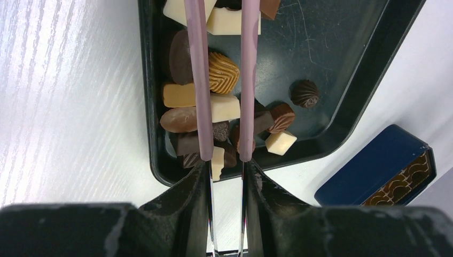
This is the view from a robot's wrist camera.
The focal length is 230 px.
If someone accidentally deleted half the image and the ribbed dark round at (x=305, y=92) vanished, which half went, left or right?
right

Would turning the camera left reduce the error in centring the ribbed dark round?
no

